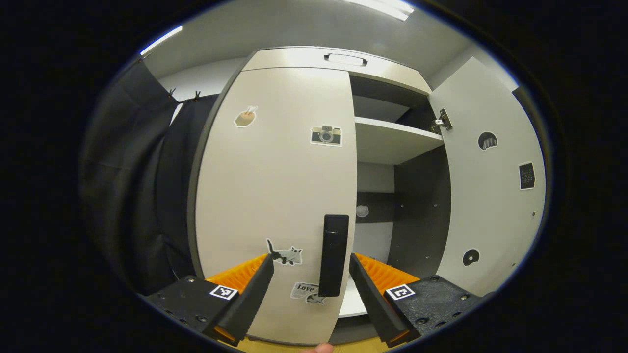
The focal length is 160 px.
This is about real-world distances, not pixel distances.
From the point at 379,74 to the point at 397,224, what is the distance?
1.779 ft

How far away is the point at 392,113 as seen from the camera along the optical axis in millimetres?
419

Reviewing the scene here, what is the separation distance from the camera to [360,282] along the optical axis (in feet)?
0.326

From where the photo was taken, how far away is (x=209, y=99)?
638 mm

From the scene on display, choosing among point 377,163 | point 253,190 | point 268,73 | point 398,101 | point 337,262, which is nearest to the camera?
point 337,262

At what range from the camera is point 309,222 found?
8.59 inches

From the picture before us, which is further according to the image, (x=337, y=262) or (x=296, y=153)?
(x=296, y=153)

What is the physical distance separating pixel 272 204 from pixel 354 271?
15.0 cm

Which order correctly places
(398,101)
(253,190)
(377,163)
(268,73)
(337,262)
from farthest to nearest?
(377,163), (398,101), (268,73), (253,190), (337,262)

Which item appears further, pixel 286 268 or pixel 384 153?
pixel 384 153

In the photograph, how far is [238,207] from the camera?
214 millimetres

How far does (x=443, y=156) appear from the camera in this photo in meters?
0.275

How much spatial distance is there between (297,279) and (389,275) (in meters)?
0.170

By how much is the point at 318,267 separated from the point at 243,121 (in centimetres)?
30.0

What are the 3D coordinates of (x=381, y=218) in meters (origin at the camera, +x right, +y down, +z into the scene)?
(0.259, 0.164, 0.526)

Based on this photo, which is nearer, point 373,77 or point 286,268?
point 286,268

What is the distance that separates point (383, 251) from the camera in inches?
20.37

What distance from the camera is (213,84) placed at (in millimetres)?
837

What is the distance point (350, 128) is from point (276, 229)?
8.51 inches

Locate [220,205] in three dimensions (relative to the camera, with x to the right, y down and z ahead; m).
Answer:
(-0.144, 0.046, 0.212)

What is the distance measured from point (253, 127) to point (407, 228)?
20.83 inches

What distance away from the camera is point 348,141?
241 mm

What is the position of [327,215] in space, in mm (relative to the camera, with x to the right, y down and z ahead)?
(20, 51, 191)
